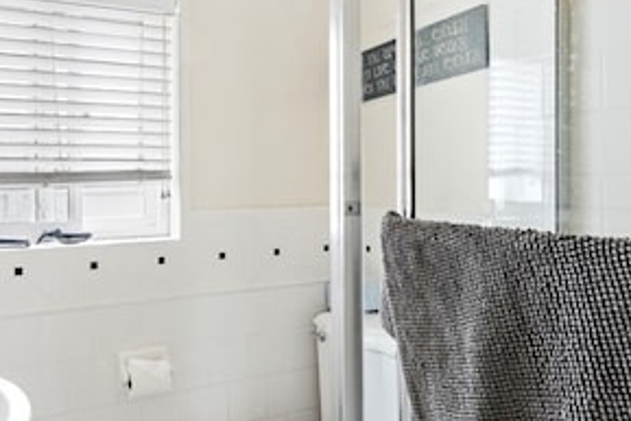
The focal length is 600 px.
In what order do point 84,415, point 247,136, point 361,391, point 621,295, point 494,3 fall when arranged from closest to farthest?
point 621,295 → point 361,391 → point 494,3 → point 84,415 → point 247,136

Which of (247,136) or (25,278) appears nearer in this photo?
(25,278)

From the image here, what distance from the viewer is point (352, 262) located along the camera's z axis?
1.16m

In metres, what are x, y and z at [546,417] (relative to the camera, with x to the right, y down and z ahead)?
(0.28, 0.25, 0.79)

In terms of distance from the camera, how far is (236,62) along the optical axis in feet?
6.35

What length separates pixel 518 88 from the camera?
144cm

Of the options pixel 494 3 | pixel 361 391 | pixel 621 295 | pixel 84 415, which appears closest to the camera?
pixel 621 295

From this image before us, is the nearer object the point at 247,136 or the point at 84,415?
the point at 84,415

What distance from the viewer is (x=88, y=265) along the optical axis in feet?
5.46

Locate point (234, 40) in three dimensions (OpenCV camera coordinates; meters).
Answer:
(-0.27, -0.57, 1.92)

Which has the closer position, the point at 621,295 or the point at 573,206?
the point at 621,295

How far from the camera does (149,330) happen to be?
1.77 metres

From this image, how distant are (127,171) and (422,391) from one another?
1217mm

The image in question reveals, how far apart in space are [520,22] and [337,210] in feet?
2.14

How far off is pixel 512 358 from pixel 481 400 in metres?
0.07

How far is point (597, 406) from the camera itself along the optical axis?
732 millimetres

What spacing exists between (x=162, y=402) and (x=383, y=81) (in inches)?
46.8

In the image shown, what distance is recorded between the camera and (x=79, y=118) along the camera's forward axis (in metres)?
1.72

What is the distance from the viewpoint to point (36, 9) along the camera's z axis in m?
1.61

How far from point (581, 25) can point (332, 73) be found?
1.98ft

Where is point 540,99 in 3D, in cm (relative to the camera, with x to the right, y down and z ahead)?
(50, -26, 143)

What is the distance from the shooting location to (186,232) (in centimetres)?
185

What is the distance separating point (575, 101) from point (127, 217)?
1280mm
